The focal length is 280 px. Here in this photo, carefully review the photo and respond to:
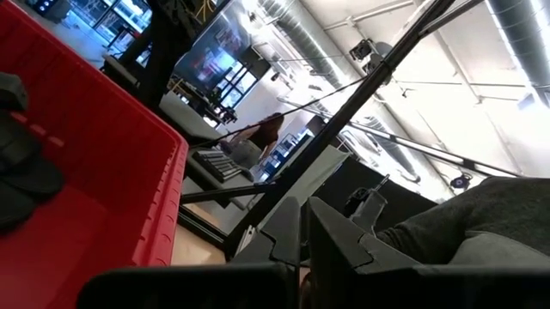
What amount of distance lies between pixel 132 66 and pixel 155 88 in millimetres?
785

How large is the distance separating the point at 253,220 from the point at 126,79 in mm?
837

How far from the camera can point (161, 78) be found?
1.882ft

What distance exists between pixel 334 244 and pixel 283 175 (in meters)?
0.74

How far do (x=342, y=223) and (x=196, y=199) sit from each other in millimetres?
734

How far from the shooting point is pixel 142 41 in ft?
4.08

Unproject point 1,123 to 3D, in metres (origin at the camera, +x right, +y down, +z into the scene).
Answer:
(-0.452, -0.056, 0.451)

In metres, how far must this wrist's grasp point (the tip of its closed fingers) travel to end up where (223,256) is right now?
0.77

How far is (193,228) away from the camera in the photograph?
0.81 metres

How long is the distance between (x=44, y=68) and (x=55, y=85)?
0.03 m

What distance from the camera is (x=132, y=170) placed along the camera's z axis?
52.9 cm

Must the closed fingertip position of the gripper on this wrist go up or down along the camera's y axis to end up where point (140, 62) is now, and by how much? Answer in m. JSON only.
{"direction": "up", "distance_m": 0.445}

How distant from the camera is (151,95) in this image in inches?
23.25

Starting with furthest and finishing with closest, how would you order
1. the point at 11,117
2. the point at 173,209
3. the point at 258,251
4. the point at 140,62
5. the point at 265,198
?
1. the point at 140,62
2. the point at 265,198
3. the point at 11,117
4. the point at 173,209
5. the point at 258,251

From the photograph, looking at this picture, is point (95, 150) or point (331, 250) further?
point (95, 150)

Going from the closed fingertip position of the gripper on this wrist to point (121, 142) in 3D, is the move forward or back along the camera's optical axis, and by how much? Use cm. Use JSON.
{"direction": "forward", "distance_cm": 41.6}

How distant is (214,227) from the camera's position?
889 mm

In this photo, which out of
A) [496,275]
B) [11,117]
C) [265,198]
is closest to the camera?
[496,275]

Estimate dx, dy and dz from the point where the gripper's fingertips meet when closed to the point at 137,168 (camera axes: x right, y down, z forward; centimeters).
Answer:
(-27.3, 0.2, 41.4)

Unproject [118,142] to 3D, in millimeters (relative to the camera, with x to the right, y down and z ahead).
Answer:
(-302, -29, 525)

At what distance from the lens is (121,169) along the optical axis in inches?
21.03

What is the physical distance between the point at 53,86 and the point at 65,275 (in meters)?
0.34

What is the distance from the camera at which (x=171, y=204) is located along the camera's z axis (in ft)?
0.89

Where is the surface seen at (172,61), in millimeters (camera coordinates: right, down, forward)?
(-209, -191, 550)

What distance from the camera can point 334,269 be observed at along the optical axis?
0.07m

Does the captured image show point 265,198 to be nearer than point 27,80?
No

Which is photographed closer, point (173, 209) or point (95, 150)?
point (173, 209)
